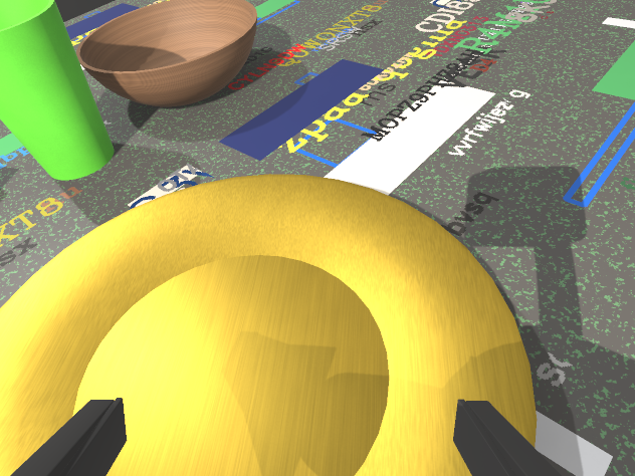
[request] I'm trying to aim at the bowl located at (171, 44) — tell me the sideways and up/down shift.
[reply] 114 mm left and 174 mm up.
[request] I'm trying to aim at the cup — tell me the sideways and up/down shift.
[reply] 153 mm left and 116 mm up.
[request] I'm trying to aim at the spot at pixel (382, 16) — tell me the sideways and up/down shift.
[reply] 88 mm right and 207 mm up.
[request] I'm trying to aim at the spot at pixel (554, 248) — tell me the sideways and up/down shift.
[reply] 131 mm right and 30 mm up.
